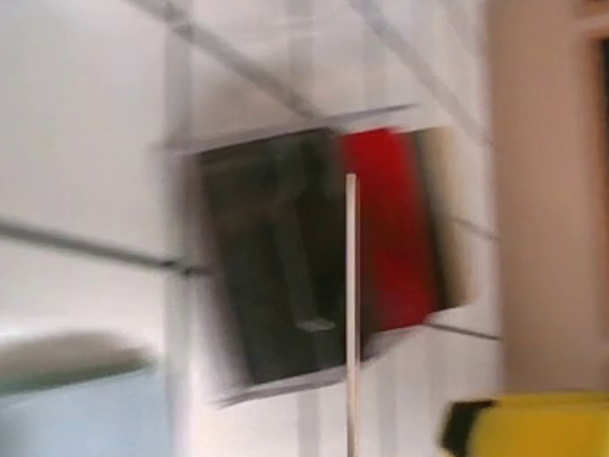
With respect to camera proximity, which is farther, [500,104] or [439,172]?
[500,104]

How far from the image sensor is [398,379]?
451 mm

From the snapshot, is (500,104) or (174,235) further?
(500,104)

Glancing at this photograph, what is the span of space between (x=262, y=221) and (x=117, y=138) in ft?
0.198

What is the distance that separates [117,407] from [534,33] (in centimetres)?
72.3

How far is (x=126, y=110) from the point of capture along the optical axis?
0.262 m

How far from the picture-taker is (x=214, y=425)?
0.915ft

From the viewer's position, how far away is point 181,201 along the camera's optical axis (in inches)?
11.08

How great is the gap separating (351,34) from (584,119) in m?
0.411

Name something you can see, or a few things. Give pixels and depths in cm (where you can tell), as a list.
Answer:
- cream credit card [350,341]
- tiled table [40,72]: 23.0 cm

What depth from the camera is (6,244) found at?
208 millimetres

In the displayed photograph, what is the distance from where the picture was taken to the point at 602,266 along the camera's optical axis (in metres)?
0.717

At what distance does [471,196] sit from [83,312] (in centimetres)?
49.4

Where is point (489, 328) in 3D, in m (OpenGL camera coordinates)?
(0.177, -0.095, -0.663)

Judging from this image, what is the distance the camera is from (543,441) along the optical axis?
17.8cm

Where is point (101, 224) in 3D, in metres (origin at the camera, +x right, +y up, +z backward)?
(-0.068, 0.001, -0.242)

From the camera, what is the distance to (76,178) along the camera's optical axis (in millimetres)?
236

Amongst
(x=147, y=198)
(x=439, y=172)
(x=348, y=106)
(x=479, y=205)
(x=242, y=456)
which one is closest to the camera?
(x=147, y=198)
